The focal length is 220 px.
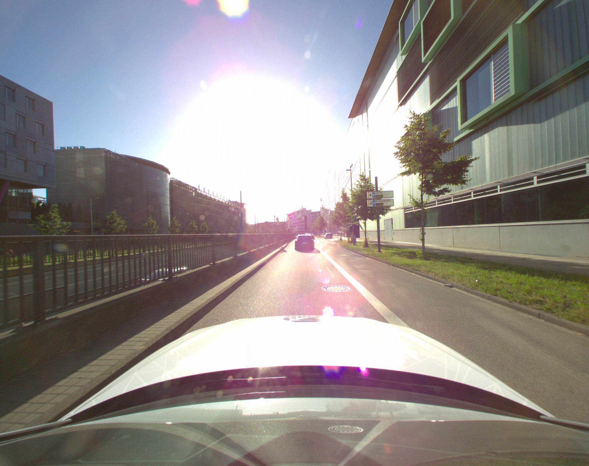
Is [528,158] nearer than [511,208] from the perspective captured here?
Yes

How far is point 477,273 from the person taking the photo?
675 cm

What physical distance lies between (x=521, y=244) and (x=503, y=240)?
98cm

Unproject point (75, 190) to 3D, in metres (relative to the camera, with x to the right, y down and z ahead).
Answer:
(-52.95, -9.73, 52.21)

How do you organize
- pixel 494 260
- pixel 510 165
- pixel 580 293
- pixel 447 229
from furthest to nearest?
pixel 447 229 > pixel 510 165 > pixel 494 260 > pixel 580 293

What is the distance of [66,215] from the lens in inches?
1902

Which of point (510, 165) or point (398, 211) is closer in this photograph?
point (510, 165)

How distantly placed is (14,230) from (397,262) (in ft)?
186

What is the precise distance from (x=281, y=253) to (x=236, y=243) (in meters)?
7.27

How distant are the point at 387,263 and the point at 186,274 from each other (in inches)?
346

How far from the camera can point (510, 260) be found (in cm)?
863

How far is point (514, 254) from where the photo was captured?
33.0 ft

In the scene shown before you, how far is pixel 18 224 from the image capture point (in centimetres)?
3618

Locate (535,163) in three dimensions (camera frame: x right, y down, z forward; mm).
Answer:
(11020, -3149, 10240)

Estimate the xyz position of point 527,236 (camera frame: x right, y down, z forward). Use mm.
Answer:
(11102, 237, 10666)

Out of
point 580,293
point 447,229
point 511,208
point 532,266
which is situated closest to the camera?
point 580,293

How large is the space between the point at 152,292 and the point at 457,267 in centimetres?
943

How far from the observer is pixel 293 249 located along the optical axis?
67.9 ft

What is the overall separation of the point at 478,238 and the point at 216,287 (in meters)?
15.6

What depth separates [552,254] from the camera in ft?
30.9

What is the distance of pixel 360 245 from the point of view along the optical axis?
22422 mm

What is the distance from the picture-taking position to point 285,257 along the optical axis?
1438cm
